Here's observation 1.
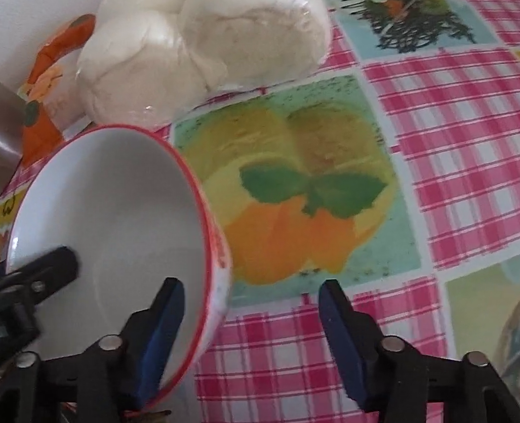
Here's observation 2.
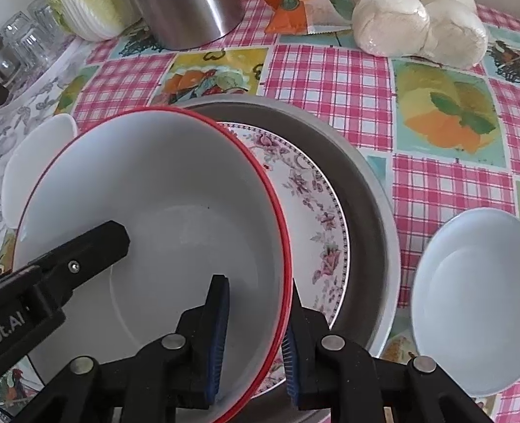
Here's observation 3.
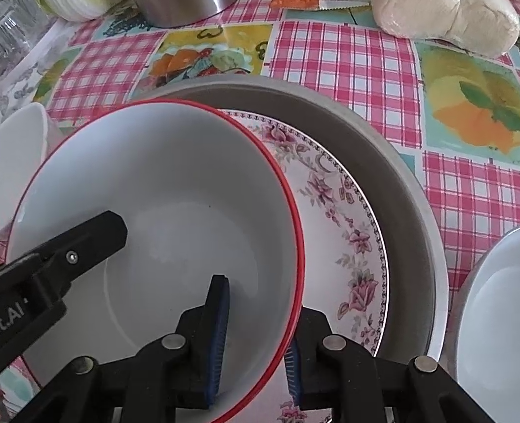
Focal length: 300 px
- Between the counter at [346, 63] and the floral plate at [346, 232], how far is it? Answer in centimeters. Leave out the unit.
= 15.5
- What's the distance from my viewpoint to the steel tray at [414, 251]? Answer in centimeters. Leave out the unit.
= 12.1
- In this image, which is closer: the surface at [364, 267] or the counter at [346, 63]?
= surface at [364, 267]
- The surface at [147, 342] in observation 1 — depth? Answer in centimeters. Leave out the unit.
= 7.7
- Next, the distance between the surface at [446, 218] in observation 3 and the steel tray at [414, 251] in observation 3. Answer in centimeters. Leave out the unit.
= 7.9
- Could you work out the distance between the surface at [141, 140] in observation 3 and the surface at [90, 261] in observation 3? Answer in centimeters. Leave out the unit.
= 5.5
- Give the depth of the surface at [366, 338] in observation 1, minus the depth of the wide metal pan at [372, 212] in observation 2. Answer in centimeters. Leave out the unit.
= -8.4
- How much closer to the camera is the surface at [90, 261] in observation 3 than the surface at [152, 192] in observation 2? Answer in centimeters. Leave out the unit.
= 2.4
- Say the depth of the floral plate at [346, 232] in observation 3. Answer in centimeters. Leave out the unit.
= 13.9
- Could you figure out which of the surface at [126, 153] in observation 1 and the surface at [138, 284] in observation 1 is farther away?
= surface at [138, 284] in observation 1
